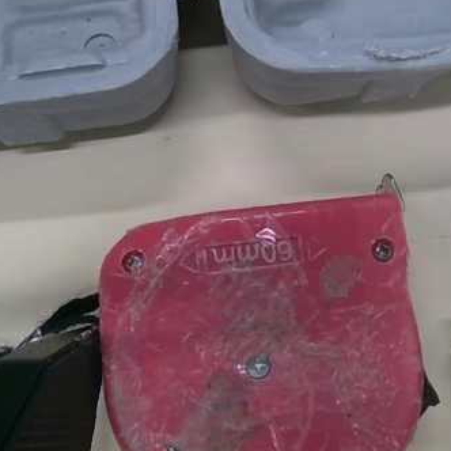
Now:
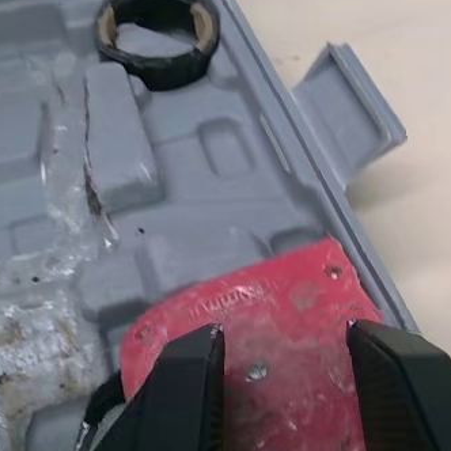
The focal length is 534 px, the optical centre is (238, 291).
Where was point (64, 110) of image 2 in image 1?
out of view
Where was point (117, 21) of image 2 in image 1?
out of view
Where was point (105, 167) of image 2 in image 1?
out of view
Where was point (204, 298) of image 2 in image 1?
moved
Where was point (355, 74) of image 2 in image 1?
out of view
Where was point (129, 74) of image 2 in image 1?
out of view
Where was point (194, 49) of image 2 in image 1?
out of view
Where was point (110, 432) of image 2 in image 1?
on the gripper
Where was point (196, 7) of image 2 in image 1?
out of view
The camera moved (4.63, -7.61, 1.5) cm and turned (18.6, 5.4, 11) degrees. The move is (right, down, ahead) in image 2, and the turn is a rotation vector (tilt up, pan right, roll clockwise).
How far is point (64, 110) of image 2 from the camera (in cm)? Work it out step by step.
Match in image 1: out of view, so can't triangulate
Estimated depth ≈ 17.5 cm
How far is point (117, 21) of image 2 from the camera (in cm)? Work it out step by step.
Match in image 1: out of view, so can't triangulate
Estimated depth ≈ 18.9 cm
